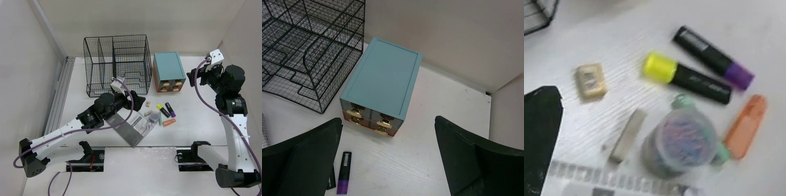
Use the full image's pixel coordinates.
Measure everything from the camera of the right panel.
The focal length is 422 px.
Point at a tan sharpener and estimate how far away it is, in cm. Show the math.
Location: (589, 82)
Edges: (586, 64), (594, 101)
Size in the image = √((594 − 586)² + (101 − 64)²) = 38 px
Actual size ≈ 3.8 cm
Depth = focal length × actual size ÷ size in the image = 422 × 3.8 ÷ 38 = 42.2 cm
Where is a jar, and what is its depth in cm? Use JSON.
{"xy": [680, 145], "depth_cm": 39.2}
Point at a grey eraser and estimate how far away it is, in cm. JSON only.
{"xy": [628, 135], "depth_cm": 41.2}
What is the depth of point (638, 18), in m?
0.490
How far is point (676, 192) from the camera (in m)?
0.381
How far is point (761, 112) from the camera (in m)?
0.482
